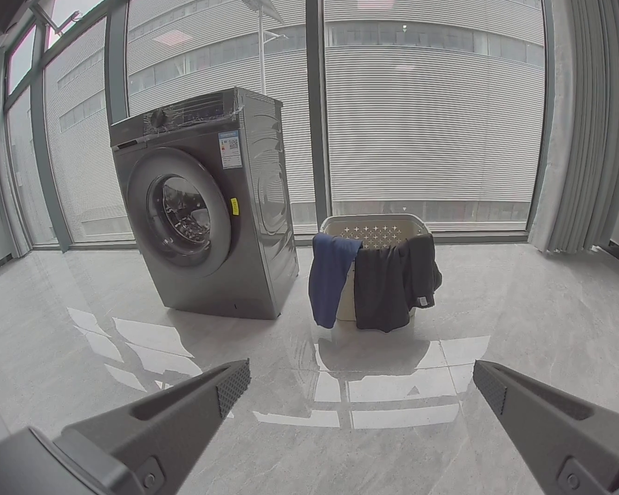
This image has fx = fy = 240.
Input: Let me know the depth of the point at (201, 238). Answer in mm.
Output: Looks like 942 mm.
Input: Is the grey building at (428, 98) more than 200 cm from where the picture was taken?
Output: no
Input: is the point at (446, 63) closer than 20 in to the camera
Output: no
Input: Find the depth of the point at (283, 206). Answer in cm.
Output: It's about 103.1 cm away.
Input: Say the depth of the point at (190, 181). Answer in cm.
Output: Somewhere near 73.7 cm.
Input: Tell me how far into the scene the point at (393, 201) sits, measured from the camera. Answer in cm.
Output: It's 143.8 cm away.
